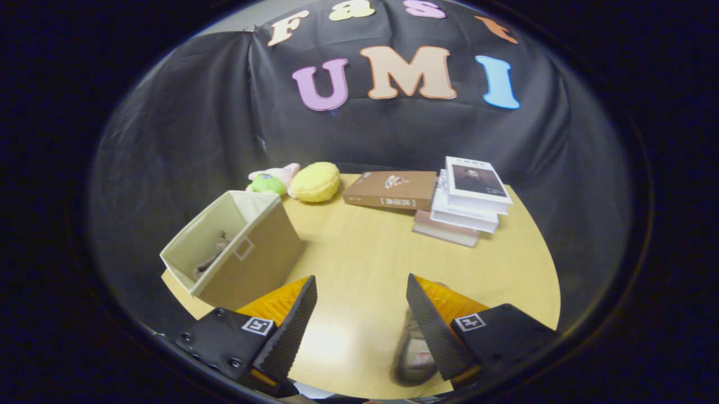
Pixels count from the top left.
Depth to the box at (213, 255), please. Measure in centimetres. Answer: 33.9cm
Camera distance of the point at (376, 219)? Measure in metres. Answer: 0.502m
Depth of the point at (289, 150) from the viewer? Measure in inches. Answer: 37.1in
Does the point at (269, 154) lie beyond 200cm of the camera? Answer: nope
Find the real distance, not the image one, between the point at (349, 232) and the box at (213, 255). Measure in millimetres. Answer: 375mm
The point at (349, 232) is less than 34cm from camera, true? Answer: nope
